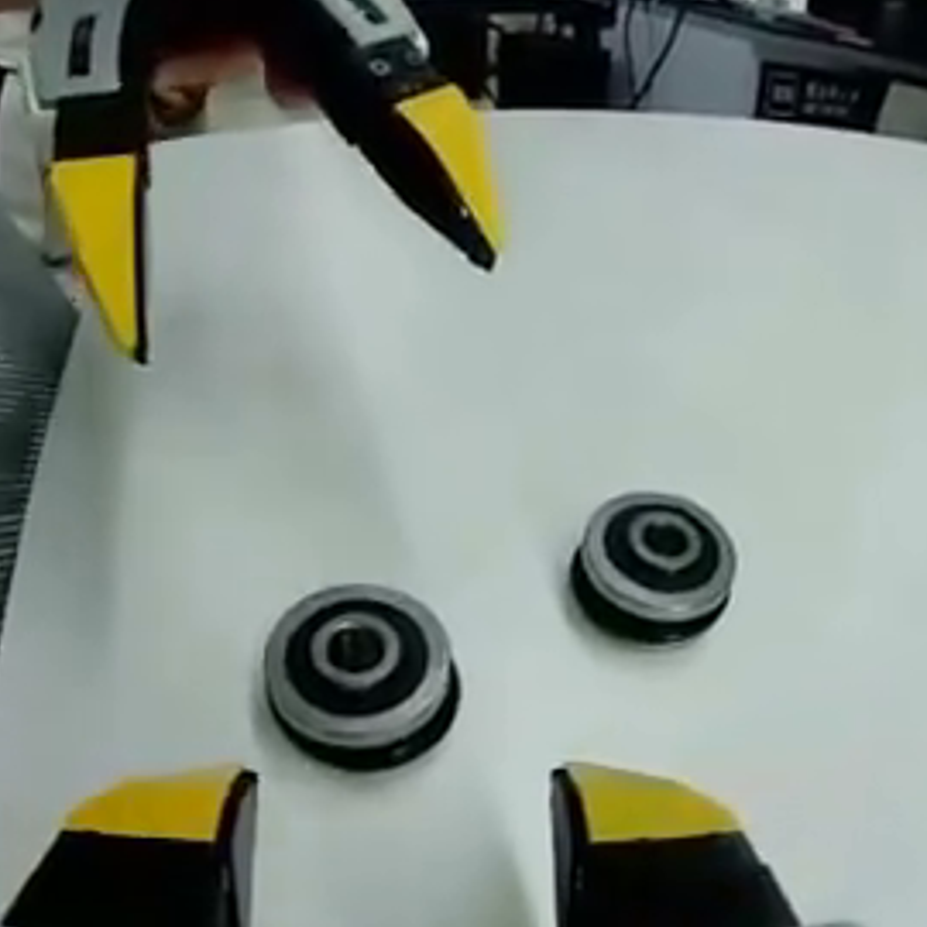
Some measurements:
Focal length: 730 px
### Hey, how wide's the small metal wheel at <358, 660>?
0.042m

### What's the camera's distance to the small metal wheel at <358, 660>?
0.152m

